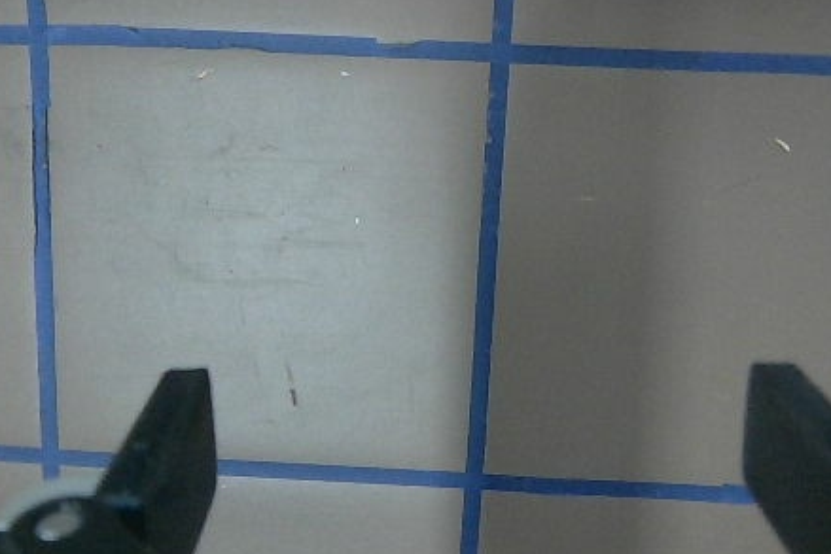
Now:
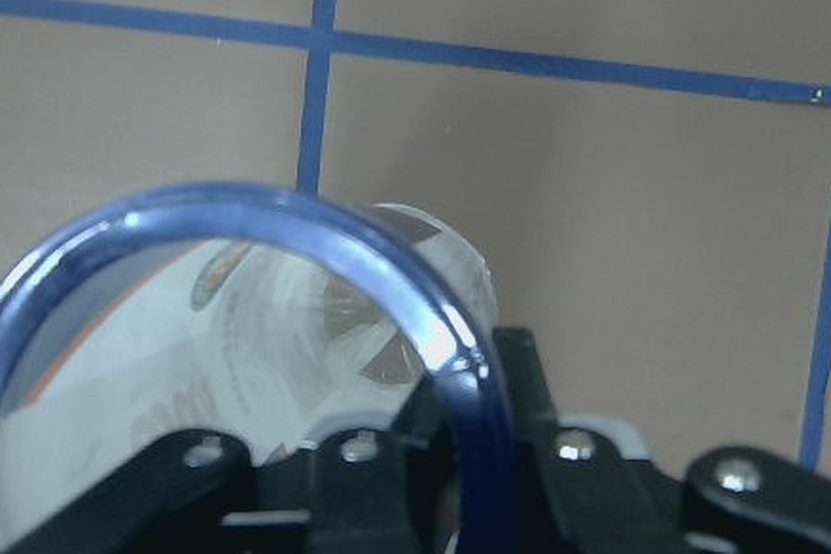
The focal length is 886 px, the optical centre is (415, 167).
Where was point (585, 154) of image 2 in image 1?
out of view
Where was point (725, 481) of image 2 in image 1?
on the gripper
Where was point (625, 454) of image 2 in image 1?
on the gripper
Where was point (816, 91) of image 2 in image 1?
out of view
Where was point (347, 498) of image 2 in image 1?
on the gripper
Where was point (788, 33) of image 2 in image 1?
out of view
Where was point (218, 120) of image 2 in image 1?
out of view
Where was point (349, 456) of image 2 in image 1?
on the gripper
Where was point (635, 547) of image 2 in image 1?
on the gripper
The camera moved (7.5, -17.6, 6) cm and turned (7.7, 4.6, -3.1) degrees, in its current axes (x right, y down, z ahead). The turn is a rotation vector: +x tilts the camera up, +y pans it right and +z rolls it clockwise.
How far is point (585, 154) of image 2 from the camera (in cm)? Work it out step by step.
In image 1: out of view, so can't triangulate
Depth by eye ≈ 39.5 cm
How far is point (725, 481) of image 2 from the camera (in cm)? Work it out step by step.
In image 1: it moves with the camera, so can't triangulate
Depth by eye ≈ 10.5 cm
